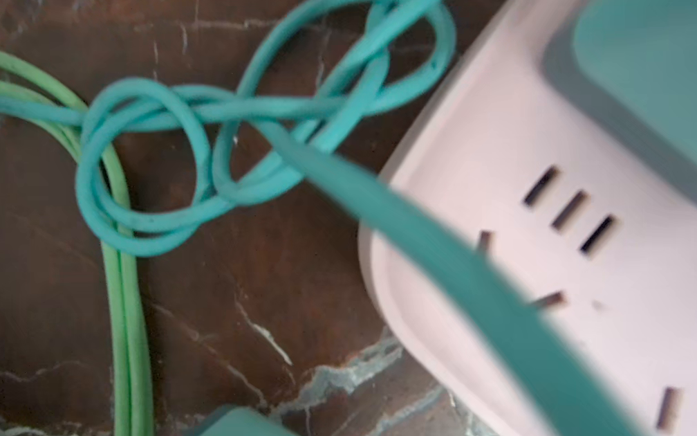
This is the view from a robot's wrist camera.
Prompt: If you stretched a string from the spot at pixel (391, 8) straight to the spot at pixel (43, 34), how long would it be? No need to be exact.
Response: approximately 84 millimeters

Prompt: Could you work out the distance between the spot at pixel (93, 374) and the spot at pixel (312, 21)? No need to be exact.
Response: approximately 101 millimeters

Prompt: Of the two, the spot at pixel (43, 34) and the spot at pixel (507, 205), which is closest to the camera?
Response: the spot at pixel (507, 205)

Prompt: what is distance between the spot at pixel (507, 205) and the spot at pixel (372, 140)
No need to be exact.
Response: approximately 39 millimeters

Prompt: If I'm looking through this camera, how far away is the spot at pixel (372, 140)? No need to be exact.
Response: approximately 116 millimeters

